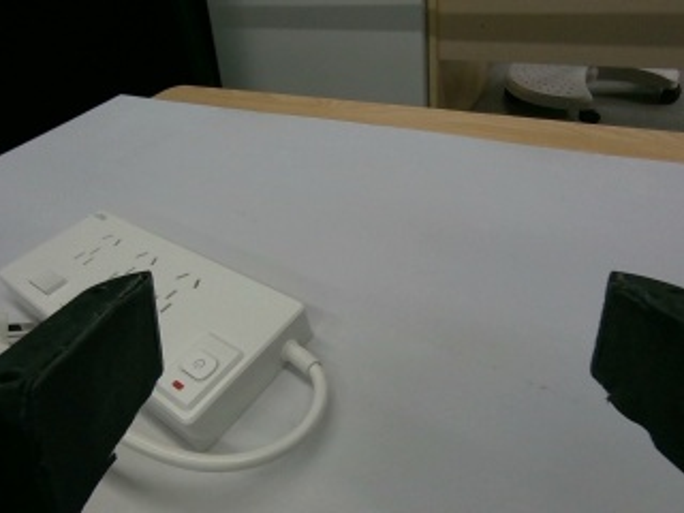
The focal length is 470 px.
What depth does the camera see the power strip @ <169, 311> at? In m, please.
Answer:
0.260 m
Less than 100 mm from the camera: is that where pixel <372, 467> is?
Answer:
Nope
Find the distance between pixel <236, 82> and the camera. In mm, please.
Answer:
1701 mm
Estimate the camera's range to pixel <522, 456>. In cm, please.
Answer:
19.9 cm
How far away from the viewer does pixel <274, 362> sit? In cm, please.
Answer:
24.1 cm
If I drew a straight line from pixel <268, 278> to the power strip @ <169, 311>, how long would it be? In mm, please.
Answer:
70 mm
